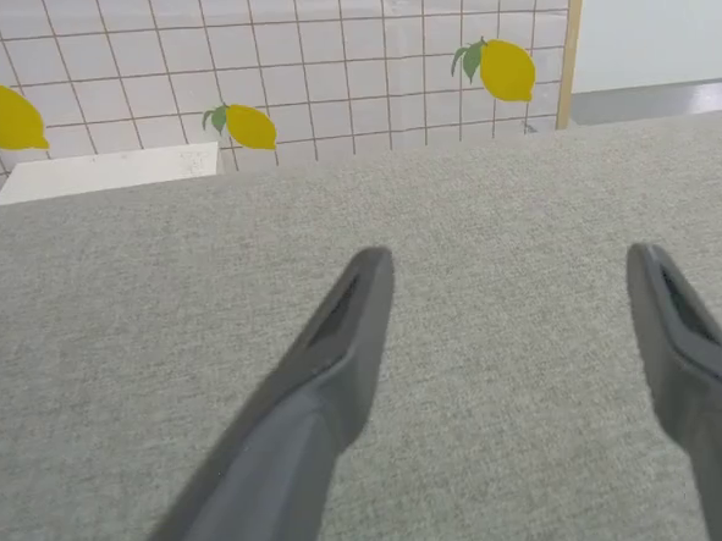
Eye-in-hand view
[request] What's the z-distance of point (x=426, y=0) from the camera? Roughly is fine. Reply in plain English.
[reply] The camera is 28 in from point (x=426, y=0).
[request] How far is point (x=589, y=163) from me, looking through this camera? Roughly is fine. Reply in plain English.
[reply] Roughly 11 in from the viewpoint.
[request] Which is the closer of the two, the lemon-print wall located at (x=73, y=26) or point (x=150, y=486)? Reply in plain English.
[reply] Point (x=150, y=486), it seems.
